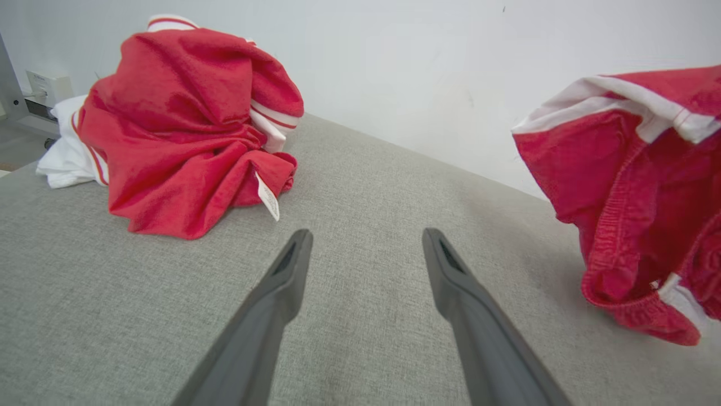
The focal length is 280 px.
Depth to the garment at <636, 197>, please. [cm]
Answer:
18.0
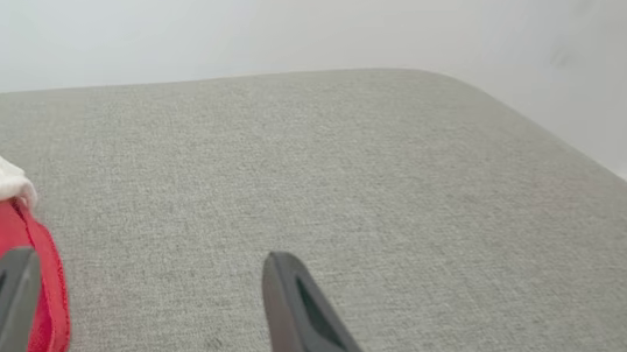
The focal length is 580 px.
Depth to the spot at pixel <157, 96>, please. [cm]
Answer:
41.0
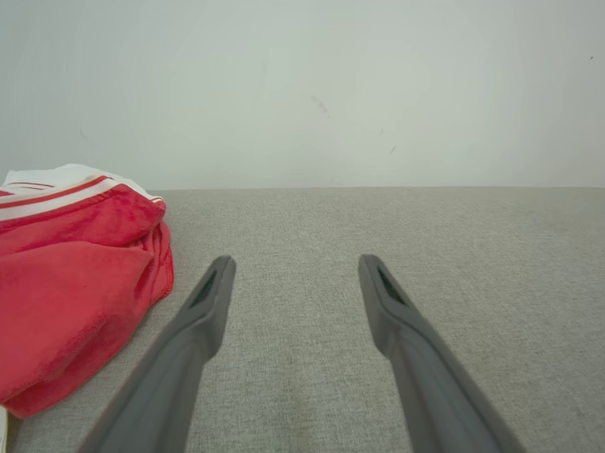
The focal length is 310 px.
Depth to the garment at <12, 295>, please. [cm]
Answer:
15.1
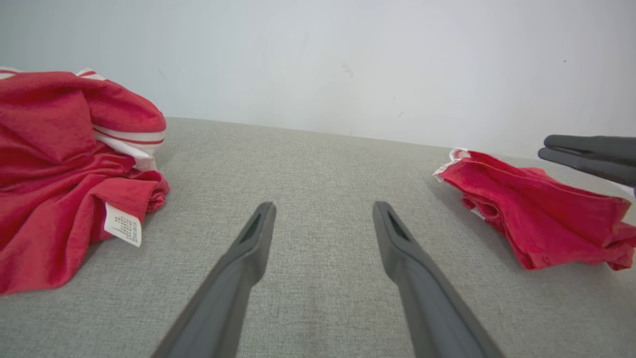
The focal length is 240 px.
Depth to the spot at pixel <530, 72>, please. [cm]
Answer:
58.8
